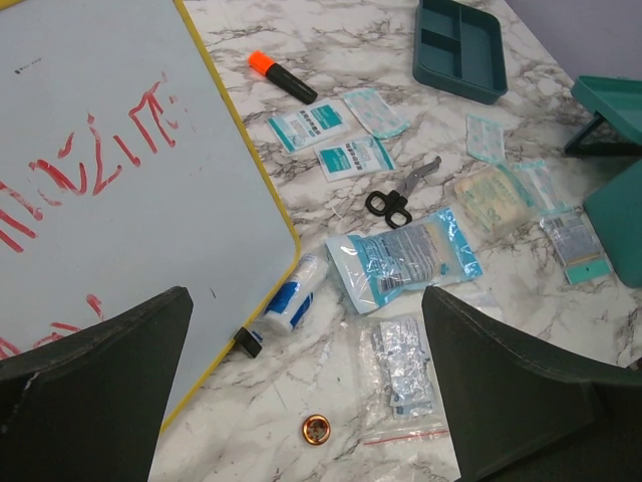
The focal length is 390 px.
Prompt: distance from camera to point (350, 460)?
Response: Approximately 35.7 centimeters

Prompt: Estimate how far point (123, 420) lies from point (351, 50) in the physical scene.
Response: Approximately 62.8 centimeters

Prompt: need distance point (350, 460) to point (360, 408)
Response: Approximately 4.6 centimeters

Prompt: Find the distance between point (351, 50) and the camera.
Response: Approximately 61.3 centimeters

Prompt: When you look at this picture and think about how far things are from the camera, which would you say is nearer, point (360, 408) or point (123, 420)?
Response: Point (123, 420)

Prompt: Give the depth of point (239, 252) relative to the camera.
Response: Approximately 33.8 centimeters

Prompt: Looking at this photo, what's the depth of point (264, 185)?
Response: Approximately 34.6 centimeters

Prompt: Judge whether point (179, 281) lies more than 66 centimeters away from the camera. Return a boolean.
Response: False

